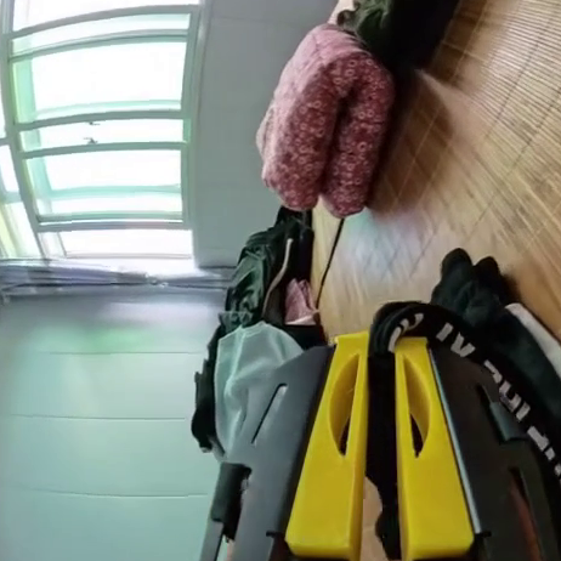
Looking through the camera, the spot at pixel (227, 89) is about 1.94 m away.
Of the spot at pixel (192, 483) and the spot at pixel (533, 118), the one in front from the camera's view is the spot at pixel (533, 118).
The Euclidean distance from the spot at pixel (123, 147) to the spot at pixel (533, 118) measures 2.53 m.
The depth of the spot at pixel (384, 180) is 0.52 m.
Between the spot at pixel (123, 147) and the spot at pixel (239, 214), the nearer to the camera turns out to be the spot at pixel (123, 147).
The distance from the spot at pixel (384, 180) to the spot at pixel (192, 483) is 2.31 m.
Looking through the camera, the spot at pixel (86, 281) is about 2.86 m away.
